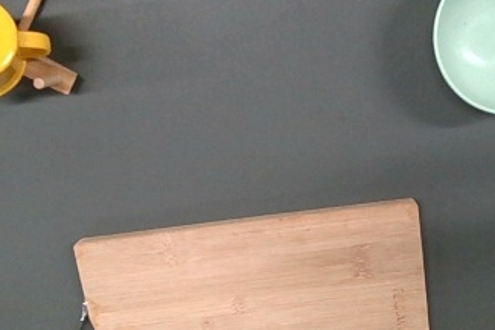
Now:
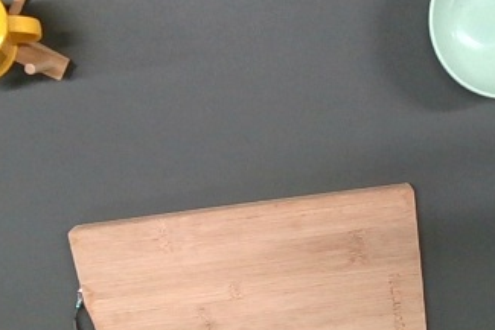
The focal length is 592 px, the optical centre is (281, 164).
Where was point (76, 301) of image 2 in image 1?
[81, 314]
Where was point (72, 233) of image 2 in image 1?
[78, 246]
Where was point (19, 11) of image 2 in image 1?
[28, 26]
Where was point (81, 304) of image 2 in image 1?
[86, 318]
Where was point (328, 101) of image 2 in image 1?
[333, 116]
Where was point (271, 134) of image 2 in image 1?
[277, 149]
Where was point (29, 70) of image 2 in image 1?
[38, 85]
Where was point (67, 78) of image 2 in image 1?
[75, 92]
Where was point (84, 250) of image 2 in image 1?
[89, 263]
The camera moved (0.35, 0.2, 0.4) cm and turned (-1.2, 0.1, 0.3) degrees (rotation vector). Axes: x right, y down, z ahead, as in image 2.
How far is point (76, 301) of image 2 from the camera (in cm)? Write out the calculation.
Same point in image 1: (81, 314)
Lens distortion: small
Corrected for the turn = (81, 314) rotated by (1.2, -0.1, -0.3) degrees = (82, 302)
Disparity in x = 82 - 76 = 6 px, too small to triangulate
Estimated depth ~ 59.7 cm
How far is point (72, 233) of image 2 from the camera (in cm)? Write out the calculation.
Same point in image 1: (78, 246)
Lens distortion: small
Corrected for the turn = (78, 246) rotated by (1.2, -0.1, -0.3) degrees = (78, 235)
Disparity in x = 78 - 72 = 6 px, too small to triangulate
Estimated depth ~ 56.6 cm
